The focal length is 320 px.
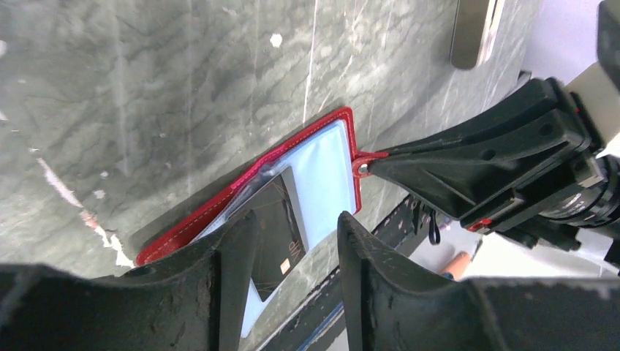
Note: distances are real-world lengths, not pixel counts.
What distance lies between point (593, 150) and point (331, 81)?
6.10 inches

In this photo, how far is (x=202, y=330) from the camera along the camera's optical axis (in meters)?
0.076

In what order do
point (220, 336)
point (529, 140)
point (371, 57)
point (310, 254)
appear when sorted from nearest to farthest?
point (220, 336)
point (529, 140)
point (371, 57)
point (310, 254)

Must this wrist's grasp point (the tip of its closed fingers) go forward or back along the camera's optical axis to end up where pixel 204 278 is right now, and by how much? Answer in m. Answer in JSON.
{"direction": "back", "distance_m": 0.071}

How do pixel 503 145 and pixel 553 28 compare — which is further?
pixel 553 28

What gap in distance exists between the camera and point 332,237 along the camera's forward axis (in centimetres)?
28.6

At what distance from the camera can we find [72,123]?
0.385ft

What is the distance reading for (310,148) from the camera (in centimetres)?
20.4

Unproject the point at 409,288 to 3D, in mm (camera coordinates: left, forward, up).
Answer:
(-20, 61, -22)

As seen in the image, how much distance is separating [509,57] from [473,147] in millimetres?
341

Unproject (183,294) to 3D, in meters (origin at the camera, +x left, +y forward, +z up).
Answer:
(0.026, 0.064, -0.024)

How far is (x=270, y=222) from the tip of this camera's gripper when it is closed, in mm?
55

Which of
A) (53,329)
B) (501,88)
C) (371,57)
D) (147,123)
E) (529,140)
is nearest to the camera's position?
(53,329)

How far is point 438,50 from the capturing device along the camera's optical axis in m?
0.292

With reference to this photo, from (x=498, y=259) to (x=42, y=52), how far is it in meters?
1.027

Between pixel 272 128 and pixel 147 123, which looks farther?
pixel 272 128

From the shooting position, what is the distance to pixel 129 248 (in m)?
0.153

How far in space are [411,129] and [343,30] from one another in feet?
0.490

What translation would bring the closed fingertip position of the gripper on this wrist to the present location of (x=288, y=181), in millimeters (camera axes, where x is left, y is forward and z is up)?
(7, 51, 15)

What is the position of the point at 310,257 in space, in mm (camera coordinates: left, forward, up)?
(-1, 274, -69)

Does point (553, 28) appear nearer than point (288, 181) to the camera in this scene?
No

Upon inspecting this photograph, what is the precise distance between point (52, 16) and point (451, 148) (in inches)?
8.55

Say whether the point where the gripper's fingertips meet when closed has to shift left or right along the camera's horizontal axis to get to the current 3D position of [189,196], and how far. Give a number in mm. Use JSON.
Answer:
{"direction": "left", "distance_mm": 57}

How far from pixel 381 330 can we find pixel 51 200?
0.429 ft

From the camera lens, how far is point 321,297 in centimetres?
31.6

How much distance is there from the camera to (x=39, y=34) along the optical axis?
0.335 feet

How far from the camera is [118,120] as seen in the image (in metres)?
0.128
